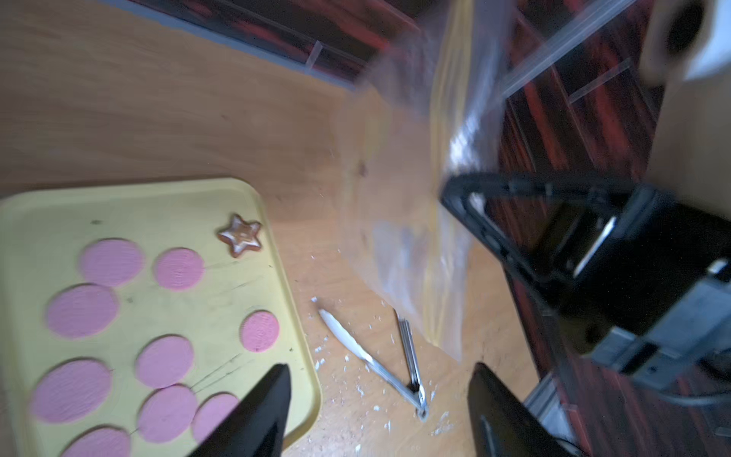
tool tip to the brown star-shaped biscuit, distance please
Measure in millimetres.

287mm

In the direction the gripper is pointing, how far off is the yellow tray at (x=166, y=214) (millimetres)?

202mm

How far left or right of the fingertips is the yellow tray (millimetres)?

left 234mm

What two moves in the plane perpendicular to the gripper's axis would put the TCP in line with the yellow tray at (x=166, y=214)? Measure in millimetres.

left 234mm, down 26mm

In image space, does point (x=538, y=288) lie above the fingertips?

yes

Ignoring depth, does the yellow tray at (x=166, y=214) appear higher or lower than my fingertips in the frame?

higher

